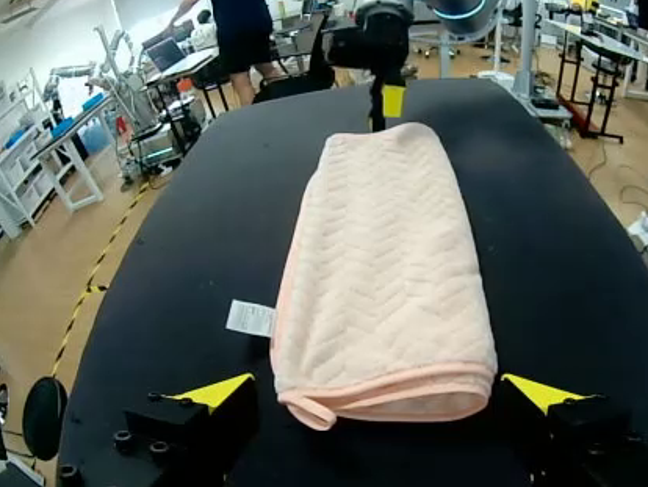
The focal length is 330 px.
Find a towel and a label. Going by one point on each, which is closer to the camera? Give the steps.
Towel: at (382, 335), depth ≈ 22.1 cm
Label: at (246, 317), depth ≈ 27.4 cm
Comparison: 22.1 < 27.4
Closer to the camera: towel
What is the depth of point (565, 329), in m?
0.248
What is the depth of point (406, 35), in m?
0.389
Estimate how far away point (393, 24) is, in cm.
38.4
